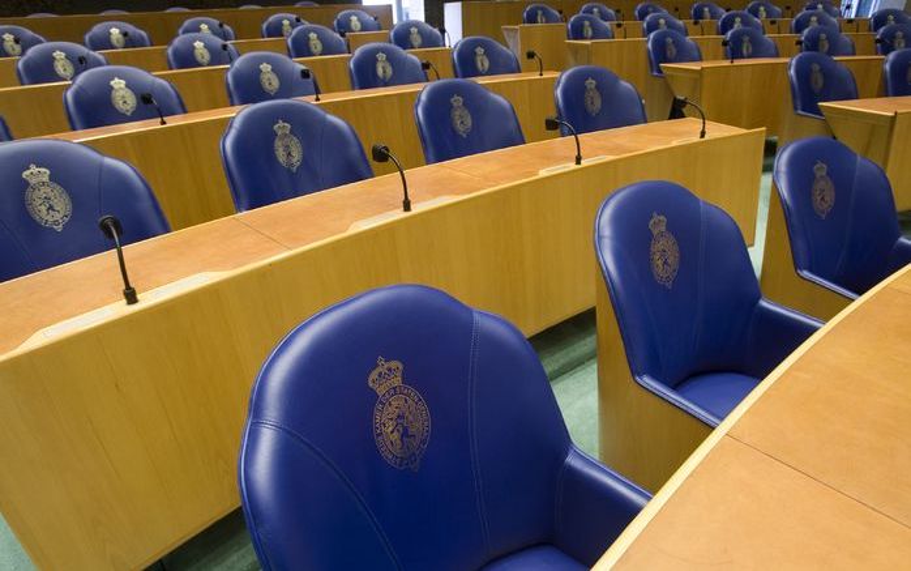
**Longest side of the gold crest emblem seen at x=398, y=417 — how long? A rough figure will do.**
At its longest, the gold crest emblem seen at x=398, y=417 measures roughly 0.2 metres.

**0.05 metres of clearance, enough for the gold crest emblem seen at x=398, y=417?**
nope

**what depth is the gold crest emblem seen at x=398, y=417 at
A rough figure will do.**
The z-distance from the camera to the gold crest emblem seen at x=398, y=417 is 1.2 metres.

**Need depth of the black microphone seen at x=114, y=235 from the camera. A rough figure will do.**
The black microphone seen at x=114, y=235 sits 1.6 metres from the camera.

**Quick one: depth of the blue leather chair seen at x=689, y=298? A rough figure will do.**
The camera's distance to the blue leather chair seen at x=689, y=298 comes out to 1.8 metres.

